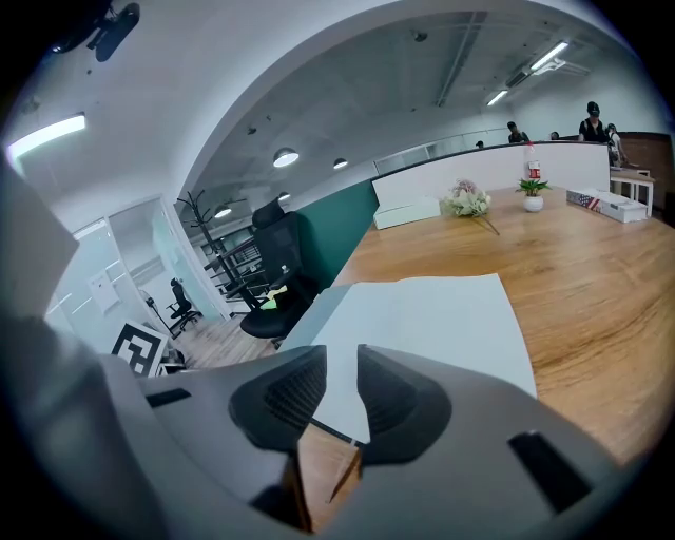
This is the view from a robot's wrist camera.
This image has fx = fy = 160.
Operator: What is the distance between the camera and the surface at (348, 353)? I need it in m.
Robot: Around 0.16 m.
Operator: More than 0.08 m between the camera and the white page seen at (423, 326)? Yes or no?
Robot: Yes
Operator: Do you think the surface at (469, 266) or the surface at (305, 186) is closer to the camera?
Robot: I'd say the surface at (469, 266).
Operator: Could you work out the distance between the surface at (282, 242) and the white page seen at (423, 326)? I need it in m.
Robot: About 1.16 m apart.
